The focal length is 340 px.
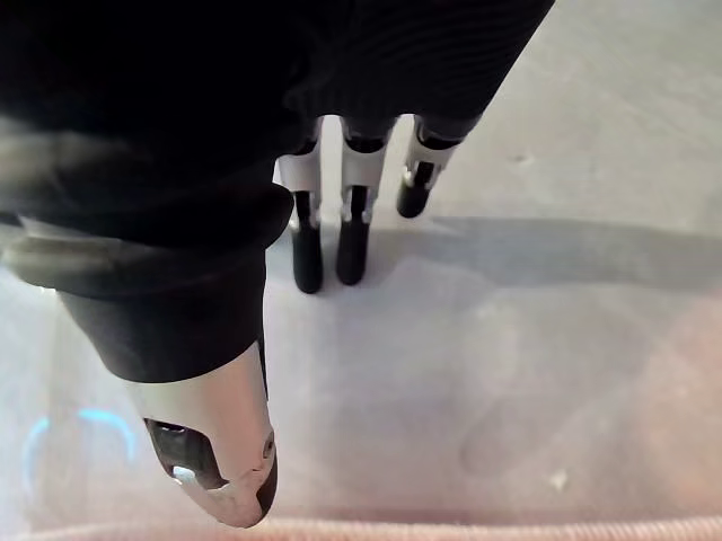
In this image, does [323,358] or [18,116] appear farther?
[323,358]

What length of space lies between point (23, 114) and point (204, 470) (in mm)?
77

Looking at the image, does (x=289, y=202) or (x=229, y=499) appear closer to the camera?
(x=289, y=202)

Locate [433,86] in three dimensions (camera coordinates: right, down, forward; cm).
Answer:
(1.7, -4.0, 7.0)

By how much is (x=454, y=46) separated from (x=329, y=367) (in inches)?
5.97

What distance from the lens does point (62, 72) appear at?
1.40 inches

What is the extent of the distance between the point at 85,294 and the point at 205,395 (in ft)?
0.100

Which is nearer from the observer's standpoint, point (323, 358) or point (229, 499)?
point (229, 499)

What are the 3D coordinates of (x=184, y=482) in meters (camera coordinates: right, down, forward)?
(-0.041, 0.049, 0.085)

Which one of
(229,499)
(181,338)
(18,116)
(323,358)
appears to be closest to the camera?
(18,116)

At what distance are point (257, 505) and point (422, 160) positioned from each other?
0.131 m

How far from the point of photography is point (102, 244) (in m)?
0.050

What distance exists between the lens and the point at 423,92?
0.234 ft

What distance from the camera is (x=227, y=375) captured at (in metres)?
0.073

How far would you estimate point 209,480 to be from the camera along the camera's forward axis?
84 millimetres

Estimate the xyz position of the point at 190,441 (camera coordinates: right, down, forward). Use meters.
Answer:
(-0.036, 0.035, 0.077)

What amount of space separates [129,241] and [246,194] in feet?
0.061

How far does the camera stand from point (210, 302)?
0.063 metres

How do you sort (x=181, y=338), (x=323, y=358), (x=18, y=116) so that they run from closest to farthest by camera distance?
(x=18, y=116)
(x=181, y=338)
(x=323, y=358)

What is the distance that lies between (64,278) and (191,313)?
0.061ft

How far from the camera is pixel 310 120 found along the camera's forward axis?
2.64 inches

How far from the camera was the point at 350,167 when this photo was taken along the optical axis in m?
0.138

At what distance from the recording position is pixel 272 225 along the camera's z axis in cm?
6.2
